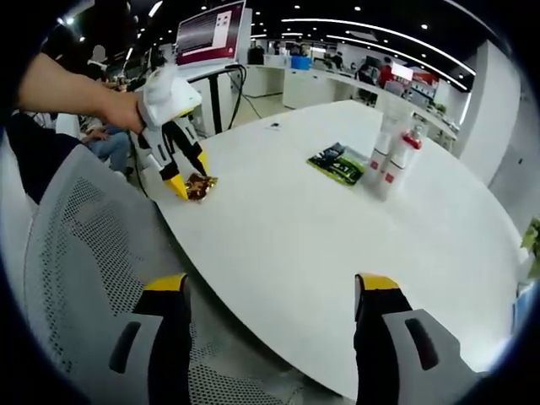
the point at 320,144 to the gold foil sachet at pixel 200,186 depth separation (mm)	138
the worktop at pixel 321,235 depth (mm)	247
farther of the bottles at pixel 392,156 and the flat packet at pixel 337,164	flat packet
front-most of the point at 387,143, the point at 291,146	point at 387,143
